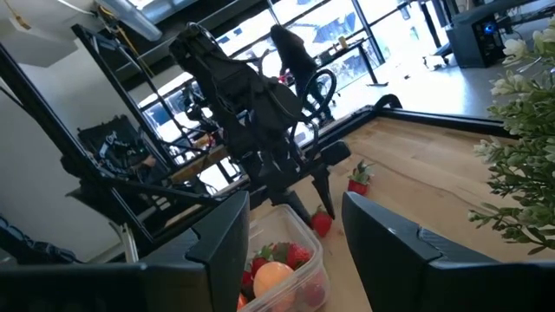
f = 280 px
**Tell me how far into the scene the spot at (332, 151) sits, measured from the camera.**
40.4 cm from the camera.

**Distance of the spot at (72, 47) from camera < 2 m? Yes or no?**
no

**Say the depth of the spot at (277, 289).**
Somewhere near 29.6 cm.

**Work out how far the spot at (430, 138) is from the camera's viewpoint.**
I'd say 51.8 cm.

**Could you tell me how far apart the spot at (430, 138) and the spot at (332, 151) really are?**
Best guess: 23.6 cm.

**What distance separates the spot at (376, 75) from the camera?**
I'd say 383.1 cm.

